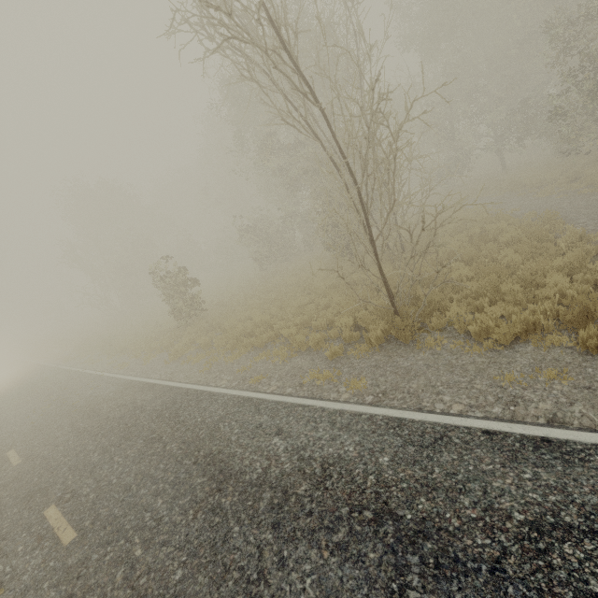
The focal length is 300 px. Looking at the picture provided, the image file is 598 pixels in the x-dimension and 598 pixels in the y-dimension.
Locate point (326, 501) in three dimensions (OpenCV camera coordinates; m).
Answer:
(0.34, 2.51, 3.70)

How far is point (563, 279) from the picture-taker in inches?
257

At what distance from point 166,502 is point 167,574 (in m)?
1.19

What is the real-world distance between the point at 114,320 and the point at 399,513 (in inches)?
1289

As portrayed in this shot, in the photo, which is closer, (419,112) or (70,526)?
(70,526)

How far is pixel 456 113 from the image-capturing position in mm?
22828

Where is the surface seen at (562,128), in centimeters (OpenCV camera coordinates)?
(1307, -847, 1486)

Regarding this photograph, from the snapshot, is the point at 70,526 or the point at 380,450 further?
the point at 70,526

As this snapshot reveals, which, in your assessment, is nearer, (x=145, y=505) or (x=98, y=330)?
(x=145, y=505)

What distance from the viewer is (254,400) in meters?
6.62

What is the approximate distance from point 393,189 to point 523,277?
4.47 meters

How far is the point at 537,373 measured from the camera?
4.66 meters

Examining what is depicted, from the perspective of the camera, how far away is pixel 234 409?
6516 millimetres

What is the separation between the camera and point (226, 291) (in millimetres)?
19812

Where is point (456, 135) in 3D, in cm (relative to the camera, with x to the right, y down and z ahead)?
(1115, -1155, 2117)

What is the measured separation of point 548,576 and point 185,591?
3.52 meters

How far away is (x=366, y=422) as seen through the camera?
477cm

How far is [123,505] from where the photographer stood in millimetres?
4895

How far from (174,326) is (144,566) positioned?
14560 mm

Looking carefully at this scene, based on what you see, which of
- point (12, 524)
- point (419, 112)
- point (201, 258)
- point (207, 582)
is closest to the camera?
point (207, 582)

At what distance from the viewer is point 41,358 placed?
25156 mm

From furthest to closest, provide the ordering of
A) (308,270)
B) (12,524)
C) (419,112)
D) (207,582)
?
(419,112) → (308,270) → (12,524) → (207,582)
